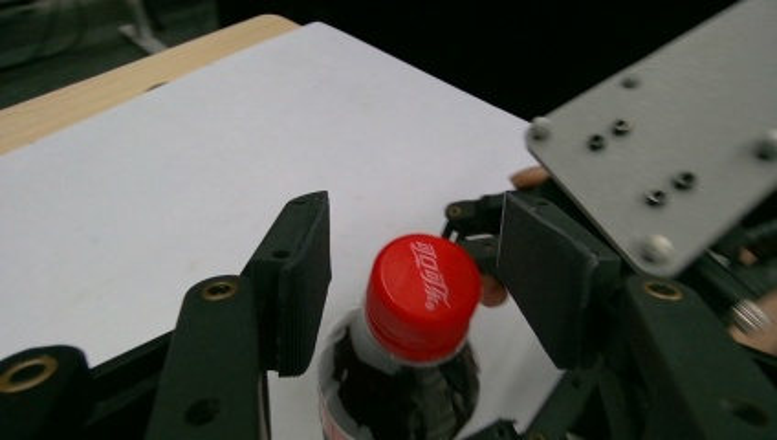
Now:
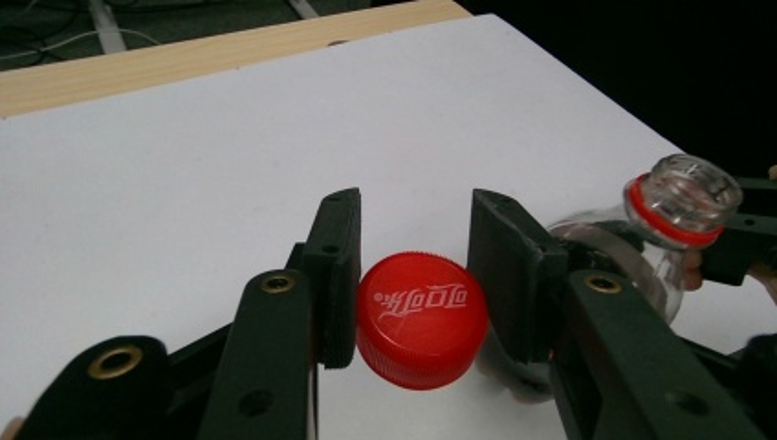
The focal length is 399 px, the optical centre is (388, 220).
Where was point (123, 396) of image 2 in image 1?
on the gripper
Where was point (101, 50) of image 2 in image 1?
out of view
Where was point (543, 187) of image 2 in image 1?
[387, 185]
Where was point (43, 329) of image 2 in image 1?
out of view
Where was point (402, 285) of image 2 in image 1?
moved
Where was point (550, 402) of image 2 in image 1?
hidden
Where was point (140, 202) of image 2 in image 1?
out of view
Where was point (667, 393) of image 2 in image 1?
on the gripper
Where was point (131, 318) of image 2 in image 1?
out of view
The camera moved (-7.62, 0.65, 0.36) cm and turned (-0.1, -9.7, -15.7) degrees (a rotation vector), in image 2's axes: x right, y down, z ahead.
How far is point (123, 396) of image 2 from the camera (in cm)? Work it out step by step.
Same point in image 1: it moves with the camera, so can't triangulate
Depth ≈ 5.3 cm
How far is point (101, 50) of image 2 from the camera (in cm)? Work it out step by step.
Same point in image 1: out of view, so can't triangulate
Depth ≈ 126.8 cm
